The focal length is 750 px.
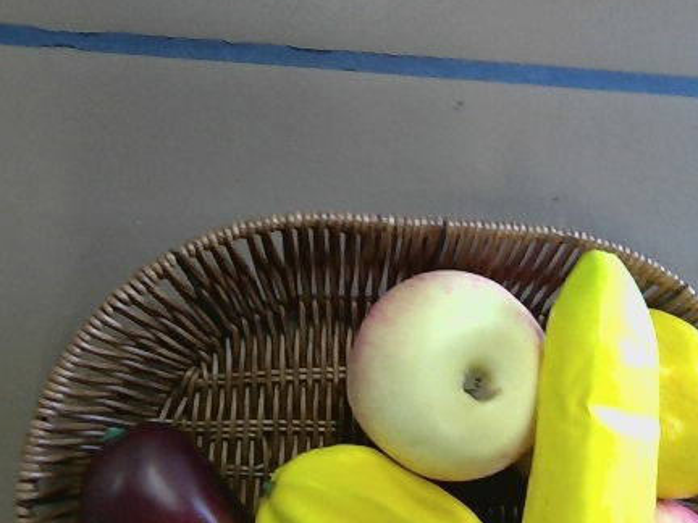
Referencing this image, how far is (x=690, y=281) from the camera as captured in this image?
36.3 centimetres

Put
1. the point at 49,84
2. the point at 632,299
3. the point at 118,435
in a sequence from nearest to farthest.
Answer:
the point at 632,299 < the point at 118,435 < the point at 49,84

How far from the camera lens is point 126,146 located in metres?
0.343

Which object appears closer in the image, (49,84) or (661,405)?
(661,405)

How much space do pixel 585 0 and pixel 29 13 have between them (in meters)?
0.263

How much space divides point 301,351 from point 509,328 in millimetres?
102

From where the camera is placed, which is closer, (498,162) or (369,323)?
(369,323)

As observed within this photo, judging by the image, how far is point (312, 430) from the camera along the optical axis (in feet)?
1.086

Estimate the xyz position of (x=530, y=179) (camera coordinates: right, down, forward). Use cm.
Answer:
(8.7, -3.9, 35.9)

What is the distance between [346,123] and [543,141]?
0.096 metres

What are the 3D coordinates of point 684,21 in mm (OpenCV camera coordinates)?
(166, -119, 371)

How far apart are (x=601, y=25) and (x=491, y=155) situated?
86 millimetres

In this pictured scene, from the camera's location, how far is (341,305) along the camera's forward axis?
336 millimetres

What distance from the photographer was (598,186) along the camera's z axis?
1.187 ft

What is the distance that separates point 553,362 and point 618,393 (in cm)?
2.4

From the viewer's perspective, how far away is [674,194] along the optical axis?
0.365 metres

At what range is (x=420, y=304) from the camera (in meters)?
0.280

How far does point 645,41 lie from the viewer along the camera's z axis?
1.210 feet

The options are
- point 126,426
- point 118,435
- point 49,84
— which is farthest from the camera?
point 49,84

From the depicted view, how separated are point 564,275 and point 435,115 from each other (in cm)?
9.8

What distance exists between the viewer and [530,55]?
1.191 feet

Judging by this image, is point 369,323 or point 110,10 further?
point 110,10

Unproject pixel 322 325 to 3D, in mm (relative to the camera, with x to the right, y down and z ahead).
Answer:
(-12, 29, 336)
